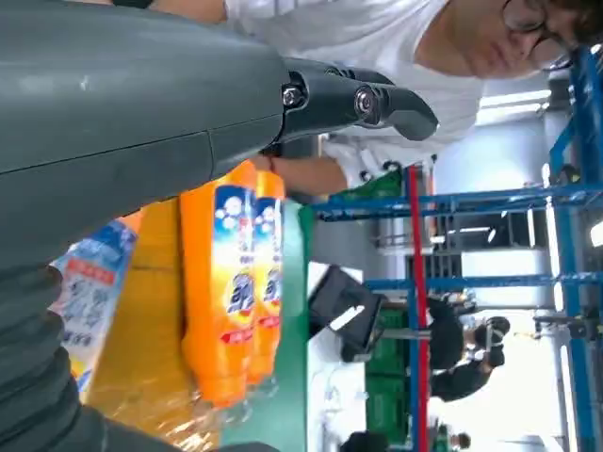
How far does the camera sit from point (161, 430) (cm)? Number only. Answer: 44.6
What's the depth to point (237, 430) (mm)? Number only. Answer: 601
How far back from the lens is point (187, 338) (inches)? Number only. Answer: 18.4
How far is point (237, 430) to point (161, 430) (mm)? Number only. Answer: 184
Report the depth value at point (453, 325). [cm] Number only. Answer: 271.3
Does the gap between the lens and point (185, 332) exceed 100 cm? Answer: No
